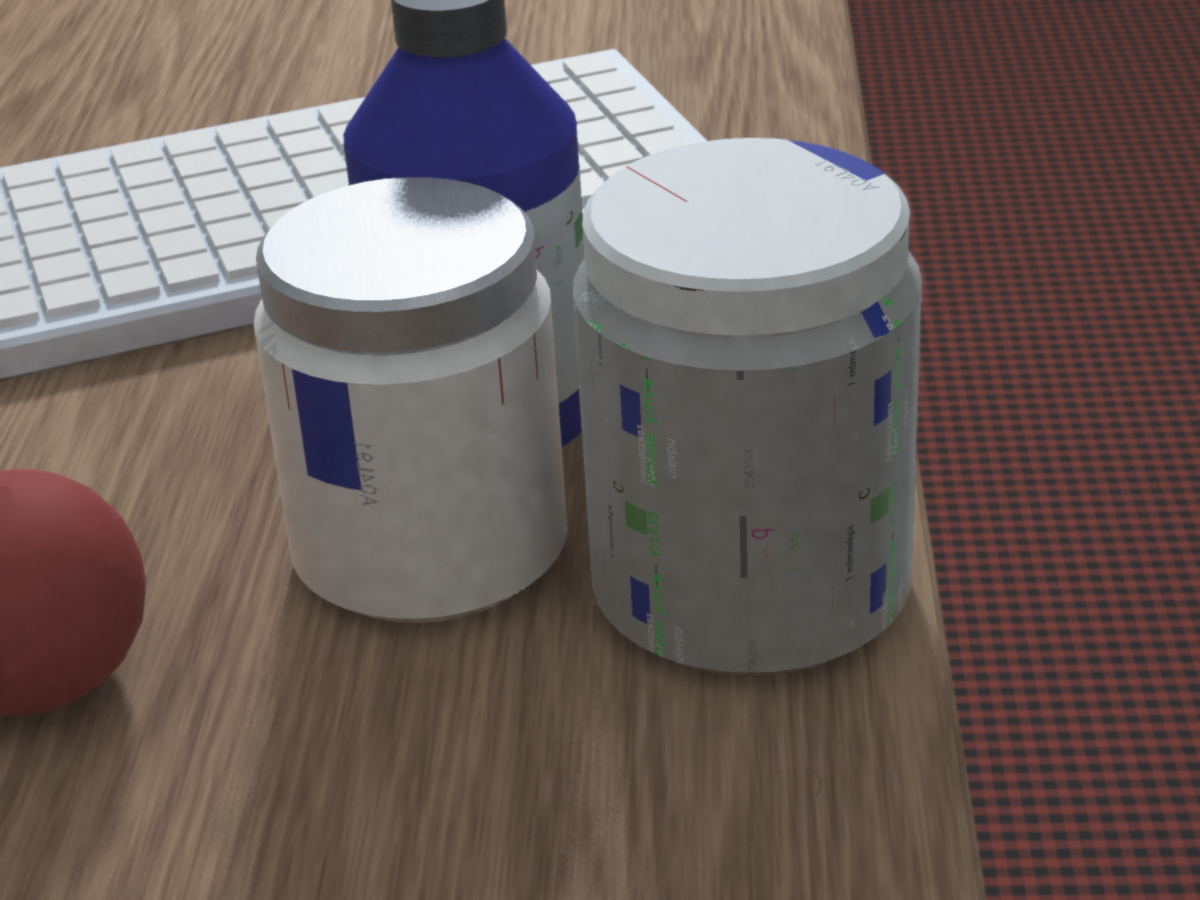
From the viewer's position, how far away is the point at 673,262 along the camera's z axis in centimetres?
48.1

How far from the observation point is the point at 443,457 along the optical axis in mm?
526

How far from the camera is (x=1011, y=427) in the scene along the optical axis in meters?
2.02

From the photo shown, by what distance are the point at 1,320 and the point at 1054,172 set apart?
194.2cm

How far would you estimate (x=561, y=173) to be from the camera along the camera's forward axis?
58.5 centimetres

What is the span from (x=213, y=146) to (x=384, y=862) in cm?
35.8

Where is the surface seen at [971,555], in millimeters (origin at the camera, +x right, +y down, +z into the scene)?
(318, 90, 1860)

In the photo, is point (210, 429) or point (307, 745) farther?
point (210, 429)

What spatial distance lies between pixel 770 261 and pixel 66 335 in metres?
0.28

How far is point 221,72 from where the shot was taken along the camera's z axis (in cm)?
86.8

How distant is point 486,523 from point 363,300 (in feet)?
0.23

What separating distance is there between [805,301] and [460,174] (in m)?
0.13

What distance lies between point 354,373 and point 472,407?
0.03 metres

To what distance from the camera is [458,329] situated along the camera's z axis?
513 millimetres

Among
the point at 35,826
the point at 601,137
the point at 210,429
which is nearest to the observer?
the point at 35,826

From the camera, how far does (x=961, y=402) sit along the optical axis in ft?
6.78

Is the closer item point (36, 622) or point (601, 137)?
point (36, 622)

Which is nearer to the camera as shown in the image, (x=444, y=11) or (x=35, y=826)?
(x=35, y=826)

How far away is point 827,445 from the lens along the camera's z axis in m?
0.49

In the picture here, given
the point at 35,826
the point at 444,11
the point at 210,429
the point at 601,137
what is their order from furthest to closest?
the point at 601,137
the point at 210,429
the point at 444,11
the point at 35,826

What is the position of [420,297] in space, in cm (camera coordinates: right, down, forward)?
(-4.2, -3.6, 50.7)

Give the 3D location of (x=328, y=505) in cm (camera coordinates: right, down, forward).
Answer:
(-6.7, 1.4, 53.9)

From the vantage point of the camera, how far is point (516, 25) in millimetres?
894
